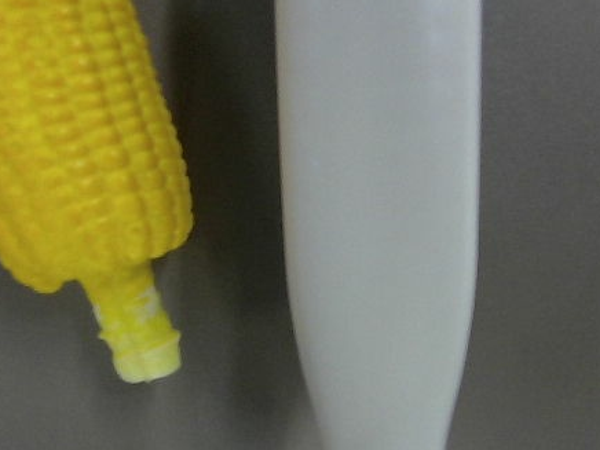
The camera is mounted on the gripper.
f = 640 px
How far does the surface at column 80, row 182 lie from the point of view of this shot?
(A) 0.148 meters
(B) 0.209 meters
A
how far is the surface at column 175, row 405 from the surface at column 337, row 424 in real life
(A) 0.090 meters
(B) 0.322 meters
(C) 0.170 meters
A
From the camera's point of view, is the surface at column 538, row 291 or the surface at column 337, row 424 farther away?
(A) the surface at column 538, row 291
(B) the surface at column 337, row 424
A
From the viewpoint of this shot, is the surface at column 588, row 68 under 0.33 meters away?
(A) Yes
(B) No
A
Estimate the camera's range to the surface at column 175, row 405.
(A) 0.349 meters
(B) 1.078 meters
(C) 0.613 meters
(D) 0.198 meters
D
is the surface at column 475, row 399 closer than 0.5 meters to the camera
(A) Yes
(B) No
A
